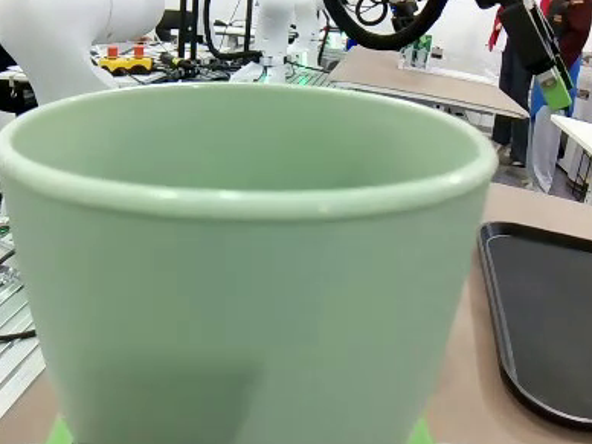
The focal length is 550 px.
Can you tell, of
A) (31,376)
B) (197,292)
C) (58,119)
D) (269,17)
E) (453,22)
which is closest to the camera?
(197,292)

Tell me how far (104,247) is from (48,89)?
631mm

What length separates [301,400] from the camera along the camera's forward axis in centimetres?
6.9

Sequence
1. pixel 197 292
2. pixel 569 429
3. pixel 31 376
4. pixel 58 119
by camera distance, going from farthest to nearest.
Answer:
pixel 31 376 → pixel 569 429 → pixel 58 119 → pixel 197 292

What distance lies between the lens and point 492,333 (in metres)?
0.447

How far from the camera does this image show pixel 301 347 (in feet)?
0.212

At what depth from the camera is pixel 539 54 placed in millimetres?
429

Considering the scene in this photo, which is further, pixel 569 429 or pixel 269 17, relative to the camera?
pixel 269 17

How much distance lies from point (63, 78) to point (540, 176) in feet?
11.290

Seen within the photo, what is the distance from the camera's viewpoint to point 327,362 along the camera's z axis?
6.7 centimetres

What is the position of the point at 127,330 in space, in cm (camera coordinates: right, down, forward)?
(-2.1, 1.3, 6.4)

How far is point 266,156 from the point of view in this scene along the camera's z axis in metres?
0.128

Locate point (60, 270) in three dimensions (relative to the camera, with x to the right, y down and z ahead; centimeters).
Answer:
(-3.0, 0.6, 6.5)

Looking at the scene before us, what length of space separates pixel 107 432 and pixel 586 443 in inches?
14.42

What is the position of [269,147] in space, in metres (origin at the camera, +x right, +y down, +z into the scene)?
(-0.006, -0.017, 0.127)

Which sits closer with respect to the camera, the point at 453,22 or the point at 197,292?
the point at 197,292

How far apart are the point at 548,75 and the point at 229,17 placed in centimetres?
369.8

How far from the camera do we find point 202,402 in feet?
0.222

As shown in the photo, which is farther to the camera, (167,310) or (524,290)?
(524,290)

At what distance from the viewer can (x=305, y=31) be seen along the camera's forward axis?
2.366m

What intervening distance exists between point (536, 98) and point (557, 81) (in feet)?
10.767

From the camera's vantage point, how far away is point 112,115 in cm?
11.2

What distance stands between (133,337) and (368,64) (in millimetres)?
1965
